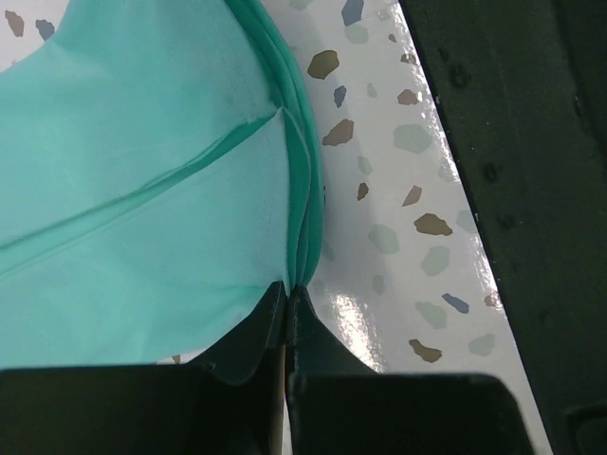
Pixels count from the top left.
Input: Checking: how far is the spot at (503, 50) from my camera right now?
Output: ~18.7 cm
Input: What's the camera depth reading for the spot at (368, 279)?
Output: ~21.8 cm
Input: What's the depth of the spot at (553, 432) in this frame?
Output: ~20.2 cm
